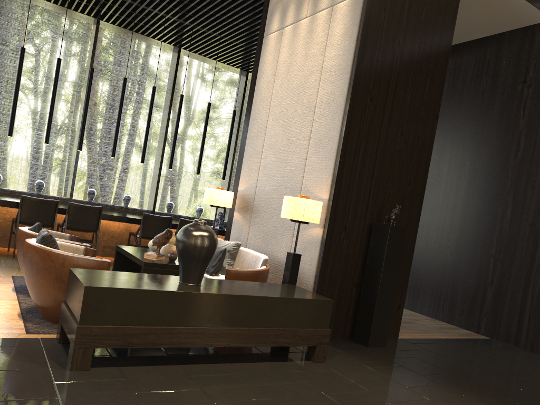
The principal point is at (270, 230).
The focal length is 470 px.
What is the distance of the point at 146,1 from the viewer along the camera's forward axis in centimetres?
695

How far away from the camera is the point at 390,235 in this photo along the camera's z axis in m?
4.52

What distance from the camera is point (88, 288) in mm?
2793

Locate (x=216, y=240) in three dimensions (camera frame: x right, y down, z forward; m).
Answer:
(-0.39, 0.07, 3.42)

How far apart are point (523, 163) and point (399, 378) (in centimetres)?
383

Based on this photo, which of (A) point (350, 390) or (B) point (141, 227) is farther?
(B) point (141, 227)

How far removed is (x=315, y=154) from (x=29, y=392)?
11.1ft

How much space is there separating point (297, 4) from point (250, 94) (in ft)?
4.11

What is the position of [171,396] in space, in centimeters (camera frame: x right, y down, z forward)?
(-57, 95, 267)

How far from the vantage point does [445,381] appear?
12.7 feet

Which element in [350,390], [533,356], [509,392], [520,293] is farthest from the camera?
[520,293]

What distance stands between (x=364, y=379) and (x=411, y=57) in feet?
10.6

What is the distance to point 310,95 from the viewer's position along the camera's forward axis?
198 inches

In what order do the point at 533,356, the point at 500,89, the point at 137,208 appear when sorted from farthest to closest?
1. the point at 137,208
2. the point at 500,89
3. the point at 533,356

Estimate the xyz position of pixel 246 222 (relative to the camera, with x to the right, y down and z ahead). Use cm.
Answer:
(-30, -9, 587)

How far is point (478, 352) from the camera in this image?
5180 millimetres

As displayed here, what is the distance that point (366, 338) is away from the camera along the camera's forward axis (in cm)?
458

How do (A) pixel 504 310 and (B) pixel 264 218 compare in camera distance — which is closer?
(B) pixel 264 218

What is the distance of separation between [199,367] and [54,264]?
134 cm

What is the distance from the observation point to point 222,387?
292 centimetres

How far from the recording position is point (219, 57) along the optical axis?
358 inches

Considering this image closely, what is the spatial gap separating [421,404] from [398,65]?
323 centimetres
